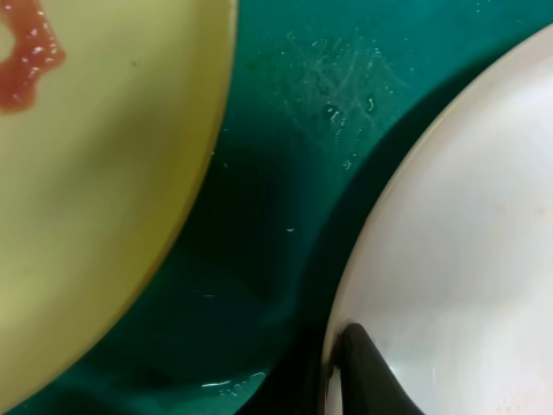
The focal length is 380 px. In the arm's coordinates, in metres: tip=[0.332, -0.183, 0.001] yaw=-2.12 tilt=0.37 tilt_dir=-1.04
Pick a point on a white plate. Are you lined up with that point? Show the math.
White plate: at (520, 284)
Going straight down, the gripper lands at: (327, 341)
Gap right in the image ≈ 0.056 m
Gap up in the image ≈ 0.011 m
Image right, in the arm's axes = (cos(yaw), sin(yaw)) = (cos(-2.12), sin(-2.12)) = (-0.522, -0.853)
Image up, in the arm's axes = (-sin(yaw), cos(yaw)) = (0.853, -0.522)
Move = gap right · image right + gap up · image up = 0.056 · (-0.522, -0.853) + 0.011 · (0.853, -0.522) = (-0.020, -0.054) m
New position = tip + move = (0.332, -0.183) + (-0.020, -0.054) = (0.312, -0.237) m
Length of the move = √((-0.020)² + (-0.054)²) = 0.058 m
Lined up (within 0.02 m)? 0.058 ≥ 0.02, so no
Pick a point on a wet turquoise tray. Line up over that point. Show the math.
Wet turquoise tray: at (354, 68)
Going straight down, the gripper lands at: (327, 341)
Gap right in the image ≈ 0.006 m
Gap up in the image ≈ 0.068 m
Image right, in the arm's axes = (cos(yaw), sin(yaw)) = (cos(-2.12), sin(-2.12)) = (-0.522, -0.853)
Image up, in the arm's axes = (-sin(yaw), cos(yaw)) = (0.853, -0.522)
Move = gap right · image right + gap up · image up = 0.006 · (-0.522, -0.853) + 0.068 · (0.853, -0.522) = (0.055, -0.041) m
New position = tip + move = (0.332, -0.183) + (0.055, -0.041) = (0.387, -0.224) m
Length of the move = √(0.055² + (-0.041)²) = 0.069 m
Lined up already (within 0.02 m)? 0.069 ≥ 0.02, so no
